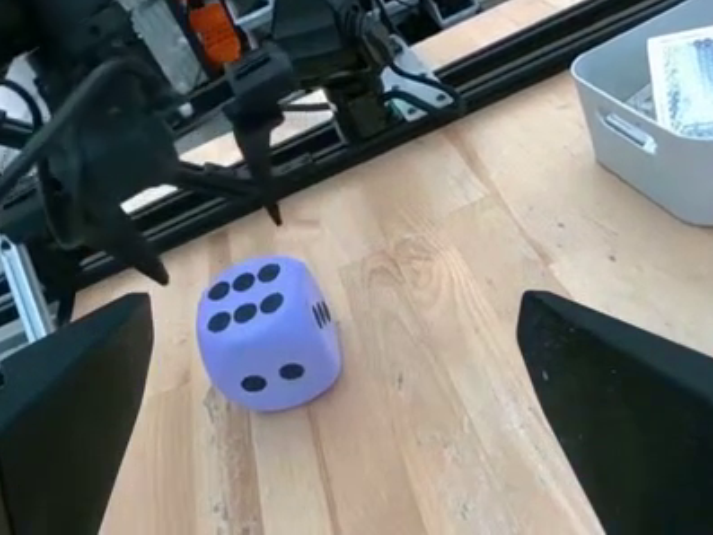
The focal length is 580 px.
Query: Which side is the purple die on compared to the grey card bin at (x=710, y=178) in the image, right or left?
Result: left
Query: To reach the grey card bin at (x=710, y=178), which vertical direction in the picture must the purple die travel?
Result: up
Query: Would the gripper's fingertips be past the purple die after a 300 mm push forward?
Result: yes
